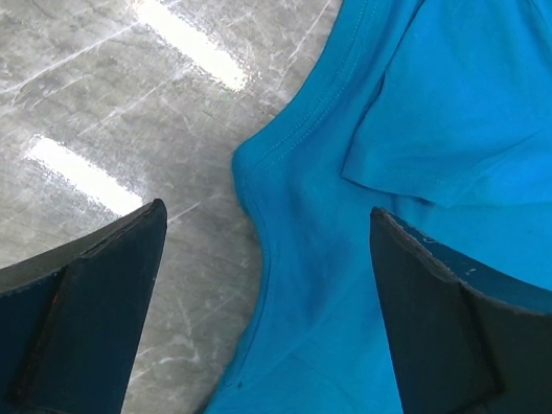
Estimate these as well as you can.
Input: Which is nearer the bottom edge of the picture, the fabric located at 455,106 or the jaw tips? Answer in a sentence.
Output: The jaw tips are closer to the bottom edge than the fabric located at 455,106.
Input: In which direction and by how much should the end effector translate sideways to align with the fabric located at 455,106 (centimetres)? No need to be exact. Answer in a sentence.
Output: The lateral move that lines the hand up with the fabric located at 455,106 is 12 cm to the right.
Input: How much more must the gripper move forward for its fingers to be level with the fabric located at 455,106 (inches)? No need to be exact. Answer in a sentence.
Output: To be level with the fabric located at 455,106, the gripper must still advance 5 in.
